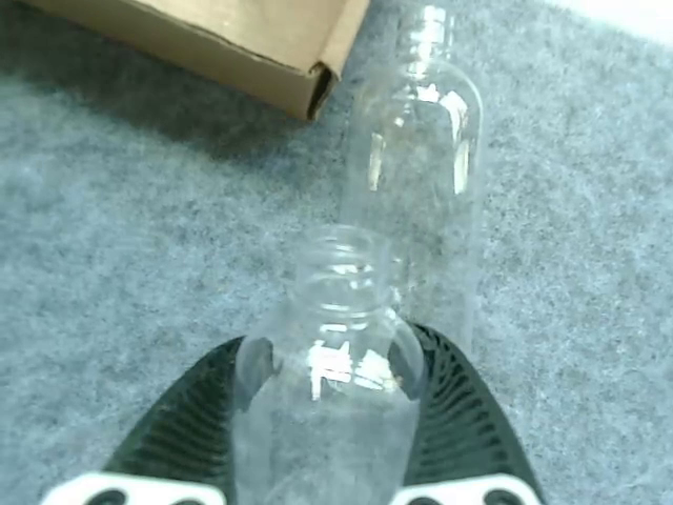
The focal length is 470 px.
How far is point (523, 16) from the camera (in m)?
0.16
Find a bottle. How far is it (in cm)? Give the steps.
Pixel: (412, 189)
Edges: (348, 173), (481, 181)
Size in the image = sqrt((481 - 348)^2 + (181 - 173)^2) = 133 px
Real size ≈ 4.6 cm
Depth = focal length * real size / size in the image = 470 * 4.6 / 133 = 16.3 cm
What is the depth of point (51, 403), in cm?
14.6
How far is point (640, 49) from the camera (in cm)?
16.9
